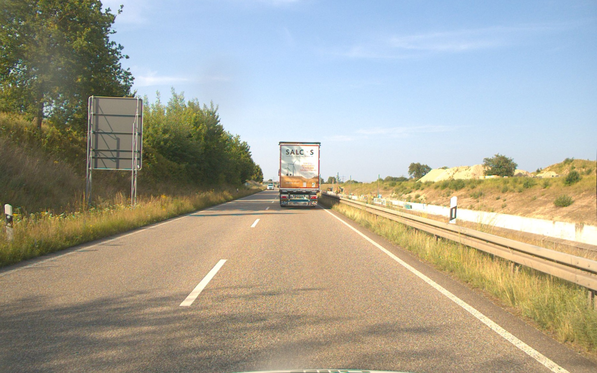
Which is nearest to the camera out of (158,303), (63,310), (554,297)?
(554,297)

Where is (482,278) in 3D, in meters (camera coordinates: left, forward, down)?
(-2.79, 7.82, 1.41)

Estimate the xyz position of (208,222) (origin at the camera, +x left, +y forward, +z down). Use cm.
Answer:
(377, 2005, 150)

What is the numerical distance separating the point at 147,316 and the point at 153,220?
14.9 metres

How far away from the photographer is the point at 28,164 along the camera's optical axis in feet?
62.3

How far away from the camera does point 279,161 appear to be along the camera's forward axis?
3047cm

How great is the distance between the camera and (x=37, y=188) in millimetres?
19094

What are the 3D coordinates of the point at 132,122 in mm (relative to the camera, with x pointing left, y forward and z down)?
(7803, 22933, -2661)

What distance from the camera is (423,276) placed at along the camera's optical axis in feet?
28.3

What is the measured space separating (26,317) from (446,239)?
883 centimetres

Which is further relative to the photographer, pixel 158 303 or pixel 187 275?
pixel 187 275

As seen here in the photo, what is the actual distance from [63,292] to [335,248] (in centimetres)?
678

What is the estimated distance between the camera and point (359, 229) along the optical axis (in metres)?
17.5

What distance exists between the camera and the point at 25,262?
9.93 m

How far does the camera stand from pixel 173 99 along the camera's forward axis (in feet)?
188

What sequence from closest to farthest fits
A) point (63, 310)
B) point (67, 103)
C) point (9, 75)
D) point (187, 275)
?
point (63, 310), point (187, 275), point (9, 75), point (67, 103)

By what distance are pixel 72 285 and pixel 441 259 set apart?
647cm

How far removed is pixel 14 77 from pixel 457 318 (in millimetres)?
28008

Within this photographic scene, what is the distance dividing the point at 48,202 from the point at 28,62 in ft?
29.9

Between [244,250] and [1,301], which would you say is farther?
[244,250]

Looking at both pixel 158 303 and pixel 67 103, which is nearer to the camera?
pixel 158 303

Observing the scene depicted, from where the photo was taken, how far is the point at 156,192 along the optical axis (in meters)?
34.2

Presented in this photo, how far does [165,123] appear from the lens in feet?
153
